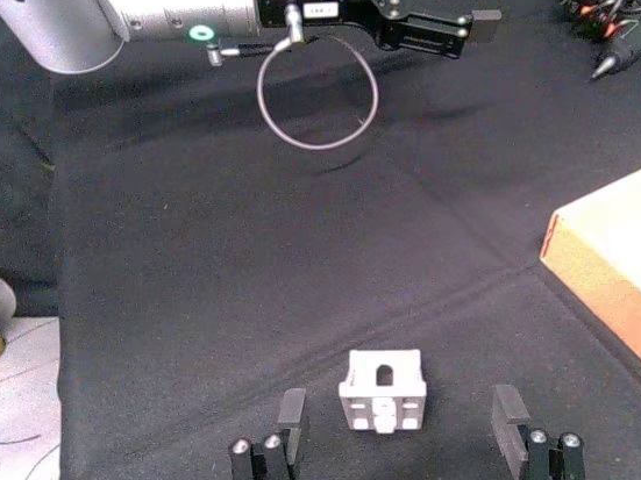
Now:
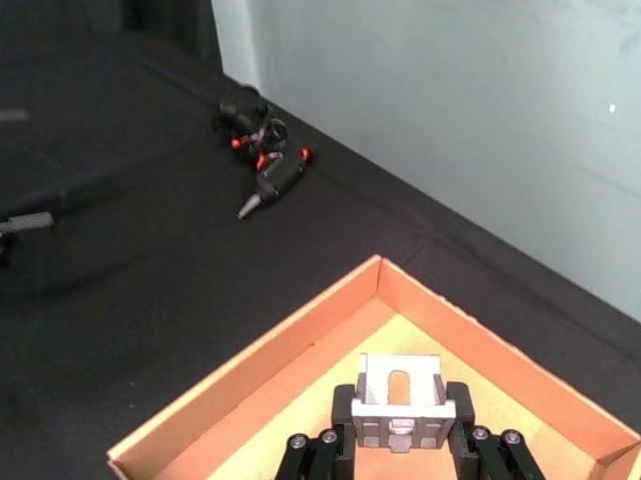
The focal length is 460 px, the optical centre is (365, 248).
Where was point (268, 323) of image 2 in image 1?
[639, 165]
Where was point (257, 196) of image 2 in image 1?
[612, 58]
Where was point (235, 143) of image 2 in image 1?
[586, 10]
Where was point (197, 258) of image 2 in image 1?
[554, 107]
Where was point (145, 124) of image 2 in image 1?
[476, 2]
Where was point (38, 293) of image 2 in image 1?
[423, 116]
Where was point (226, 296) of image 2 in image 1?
[591, 139]
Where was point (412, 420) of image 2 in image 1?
moved
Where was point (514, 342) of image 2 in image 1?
out of view
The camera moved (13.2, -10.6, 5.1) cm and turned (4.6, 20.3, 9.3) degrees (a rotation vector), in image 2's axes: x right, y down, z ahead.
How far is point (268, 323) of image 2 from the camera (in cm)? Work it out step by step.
In image 1: (639, 165)
Lens distortion: small
Corrected for the turn = (639, 165) rotated by (-4.6, -20.3, -9.3) degrees = (437, 185)
Parallax in x = 437 − 268 = 169 px
Pixels from centre = 437 − 365 = 72 px
Depth = (focal length × move right − pixels from centre × move ahead) ÷ parallax = (460 × 13.2 − 72 × 5.1) ÷ 169 = (6072 − 367.2) ÷ 169 = 5704.8 ÷ 169 = 33.8 cm
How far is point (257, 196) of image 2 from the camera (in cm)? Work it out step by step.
In image 1: (612, 58)
Lens distortion: small
Corrected for the turn = (612, 58) rotated by (-4.6, -20.3, -9.3) degrees = (400, 96)
Parallax in x = 400 − 257 = 143 px
Pixels from centre = 400 − 365 = 35 px
Depth = (focal length × move right − pixels from centre × move ahead) ÷ parallax = (460 × 13.2 − 35 × 5.1) ÷ 143 = (6072 − 178.5) ÷ 143 = 5893.5 ÷ 143 = 41.2 cm
